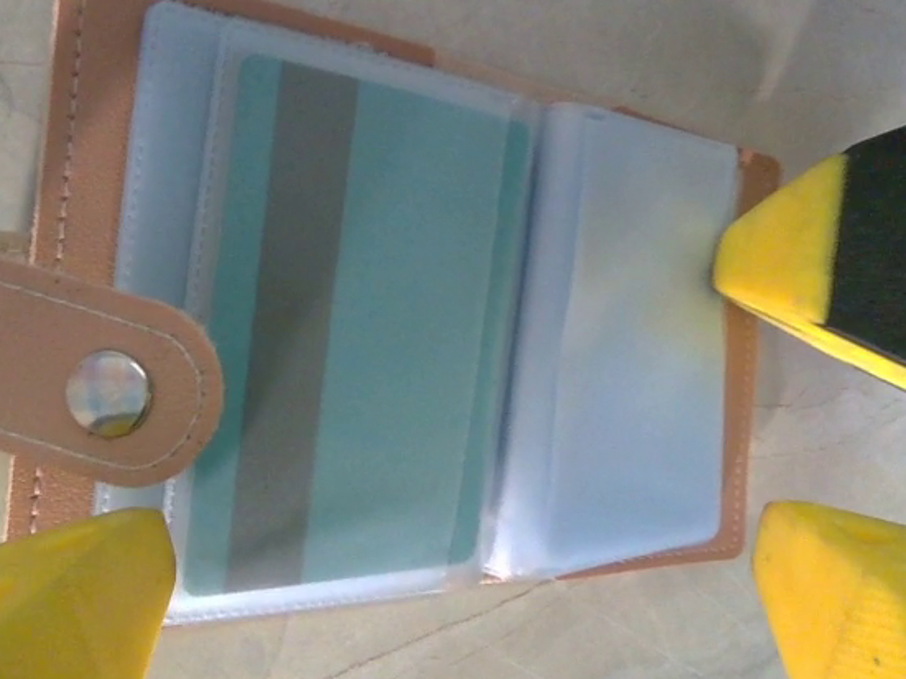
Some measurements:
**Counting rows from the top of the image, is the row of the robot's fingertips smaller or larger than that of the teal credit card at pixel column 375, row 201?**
The row number is larger for the robot's fingertips.

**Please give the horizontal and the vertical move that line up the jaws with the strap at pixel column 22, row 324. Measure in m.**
The move is 0.048 m to the left and 0.039 m up.

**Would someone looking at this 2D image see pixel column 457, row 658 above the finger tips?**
No.

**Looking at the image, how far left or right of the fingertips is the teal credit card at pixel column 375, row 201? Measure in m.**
0.014 m to the left, more or less.

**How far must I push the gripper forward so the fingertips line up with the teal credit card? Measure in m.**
Close to 0.036 m.

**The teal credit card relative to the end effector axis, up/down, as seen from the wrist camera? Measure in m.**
Just 0.039 m up.

